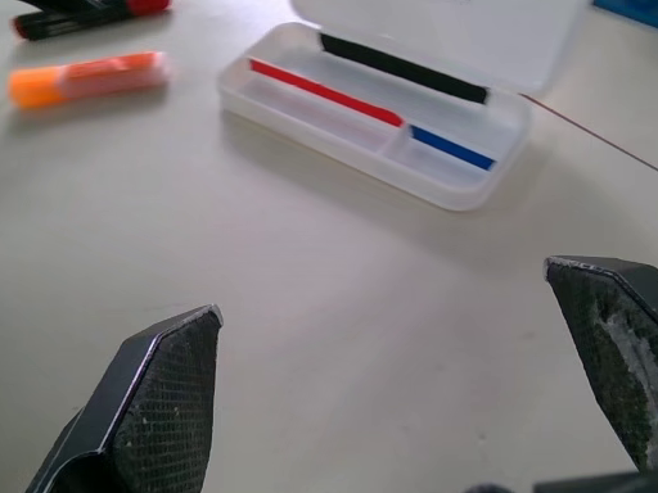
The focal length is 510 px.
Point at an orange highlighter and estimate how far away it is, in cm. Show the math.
Location: (45, 86)
Endpoints: (9, 91), (168, 69)
Span in the image = √((168 − 9)² + (91 − 69)²) = 161 px
Real span ≈ 10.5 cm
Distance from the camera = focal length × real span / span in the image = 510 × 10.5 / 161 = 33.3 cm
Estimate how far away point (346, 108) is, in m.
0.33
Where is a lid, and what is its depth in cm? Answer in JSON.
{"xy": [382, 12], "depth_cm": 31.7}
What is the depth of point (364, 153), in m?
0.30
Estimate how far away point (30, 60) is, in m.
0.36
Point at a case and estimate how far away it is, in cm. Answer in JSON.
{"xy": [405, 37], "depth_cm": 31.5}
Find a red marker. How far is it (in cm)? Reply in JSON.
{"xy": [34, 26], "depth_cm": 37.4}
